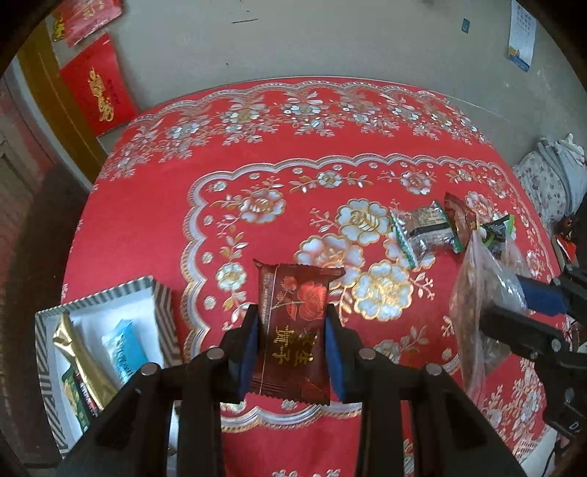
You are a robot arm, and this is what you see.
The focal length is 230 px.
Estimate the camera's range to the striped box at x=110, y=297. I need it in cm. ~16.1 centimetres
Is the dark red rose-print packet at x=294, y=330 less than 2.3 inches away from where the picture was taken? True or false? false
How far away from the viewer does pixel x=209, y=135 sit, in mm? ~297 millimetres
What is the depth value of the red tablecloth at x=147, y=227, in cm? ~22.6 centimetres
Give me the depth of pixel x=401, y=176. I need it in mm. ~254 millimetres
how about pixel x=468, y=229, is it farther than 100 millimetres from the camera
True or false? true
